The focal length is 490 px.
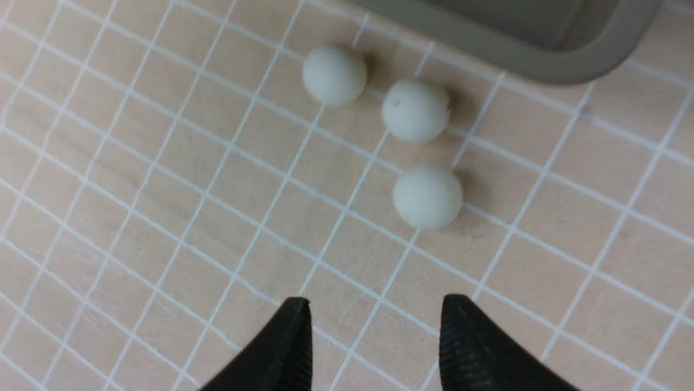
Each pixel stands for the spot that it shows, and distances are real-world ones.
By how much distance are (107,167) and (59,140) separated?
50 mm

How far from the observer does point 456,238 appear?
0.300m

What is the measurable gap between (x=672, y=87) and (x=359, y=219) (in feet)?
0.635

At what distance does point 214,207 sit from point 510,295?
0.670 feet

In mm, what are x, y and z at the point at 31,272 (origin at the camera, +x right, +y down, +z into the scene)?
(-253, 53, 383)

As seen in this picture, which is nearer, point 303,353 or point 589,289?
point 303,353

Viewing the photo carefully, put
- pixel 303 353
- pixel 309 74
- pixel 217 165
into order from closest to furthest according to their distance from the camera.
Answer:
pixel 303 353
pixel 309 74
pixel 217 165

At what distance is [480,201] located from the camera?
0.977 feet

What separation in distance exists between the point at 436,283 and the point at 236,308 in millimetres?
138

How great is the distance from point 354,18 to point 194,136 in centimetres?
13.9

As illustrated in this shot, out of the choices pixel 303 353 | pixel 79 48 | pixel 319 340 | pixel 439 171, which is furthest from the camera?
pixel 79 48

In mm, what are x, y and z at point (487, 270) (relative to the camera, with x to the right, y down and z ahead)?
(78, 40, 294)

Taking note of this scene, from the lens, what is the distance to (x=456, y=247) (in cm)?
30.0

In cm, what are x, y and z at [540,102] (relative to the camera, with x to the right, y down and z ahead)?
(10.8, -6.0, 29.2)

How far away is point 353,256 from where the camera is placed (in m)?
0.317

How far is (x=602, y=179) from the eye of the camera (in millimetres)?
281

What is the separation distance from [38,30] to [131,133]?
128mm

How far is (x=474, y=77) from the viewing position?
11.92 inches

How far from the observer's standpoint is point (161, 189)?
357mm

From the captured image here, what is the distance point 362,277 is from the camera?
31.5cm

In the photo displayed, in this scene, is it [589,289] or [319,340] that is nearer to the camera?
[589,289]

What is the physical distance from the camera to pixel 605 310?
277 mm

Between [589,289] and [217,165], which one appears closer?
[589,289]
